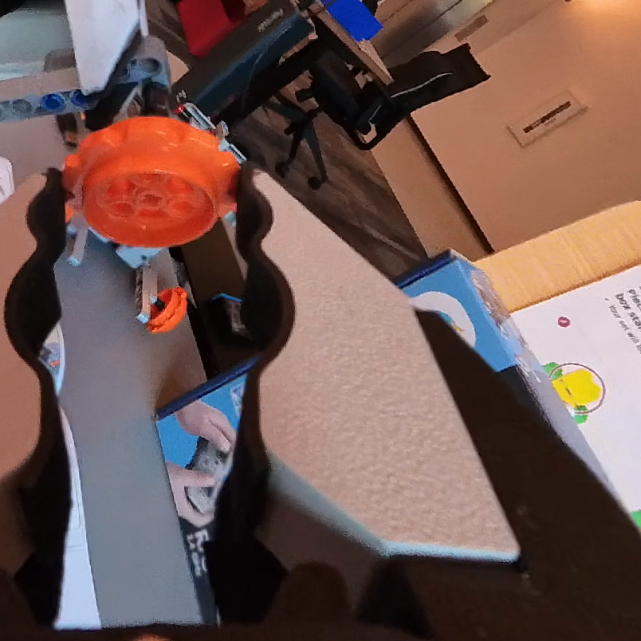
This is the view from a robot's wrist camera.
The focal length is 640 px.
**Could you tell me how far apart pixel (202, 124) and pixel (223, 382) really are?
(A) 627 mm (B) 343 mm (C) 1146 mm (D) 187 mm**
(D) 187 mm

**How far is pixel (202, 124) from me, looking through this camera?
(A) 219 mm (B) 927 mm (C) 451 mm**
(C) 451 mm

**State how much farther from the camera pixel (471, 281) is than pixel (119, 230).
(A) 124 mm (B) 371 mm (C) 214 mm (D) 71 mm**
(C) 214 mm

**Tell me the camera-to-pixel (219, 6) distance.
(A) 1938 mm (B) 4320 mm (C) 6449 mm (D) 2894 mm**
(D) 2894 mm

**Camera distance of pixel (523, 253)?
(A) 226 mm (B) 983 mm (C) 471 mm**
(C) 471 mm

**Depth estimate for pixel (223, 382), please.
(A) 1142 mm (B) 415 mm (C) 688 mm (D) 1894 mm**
(B) 415 mm

